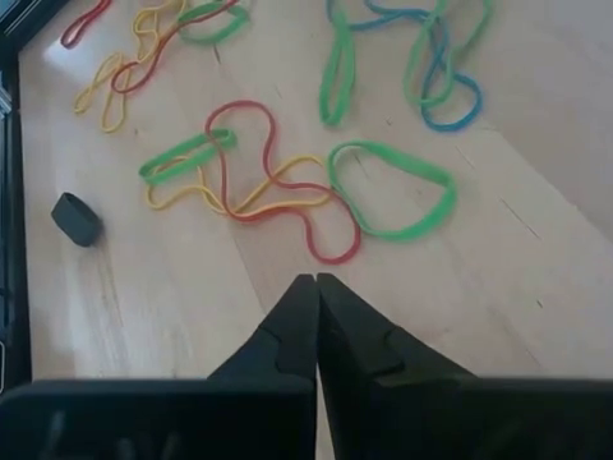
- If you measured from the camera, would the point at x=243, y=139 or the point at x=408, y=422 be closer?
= point at x=408, y=422
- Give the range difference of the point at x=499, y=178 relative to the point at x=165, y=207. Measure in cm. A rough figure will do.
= -9
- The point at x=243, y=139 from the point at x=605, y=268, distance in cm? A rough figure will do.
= 20
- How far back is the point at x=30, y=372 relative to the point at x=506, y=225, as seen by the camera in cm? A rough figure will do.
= 10
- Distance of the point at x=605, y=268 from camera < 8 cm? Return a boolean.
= false
